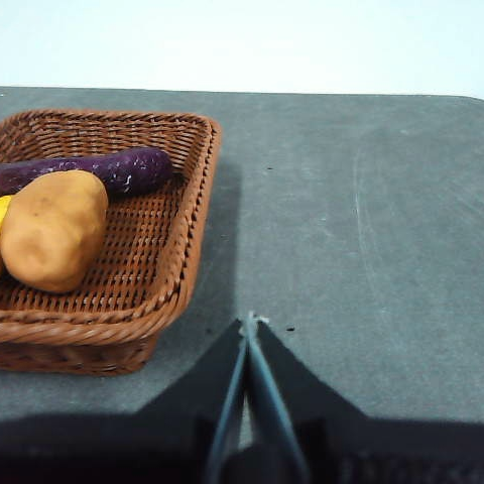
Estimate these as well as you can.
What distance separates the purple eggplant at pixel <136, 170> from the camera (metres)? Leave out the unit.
0.375
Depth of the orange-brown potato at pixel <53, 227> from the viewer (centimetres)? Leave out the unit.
26.8
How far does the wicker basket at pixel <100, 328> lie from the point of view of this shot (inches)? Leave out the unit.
8.2
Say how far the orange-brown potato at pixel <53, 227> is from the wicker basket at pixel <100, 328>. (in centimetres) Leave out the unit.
9.1
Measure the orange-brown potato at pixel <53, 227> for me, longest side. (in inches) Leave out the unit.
3.2
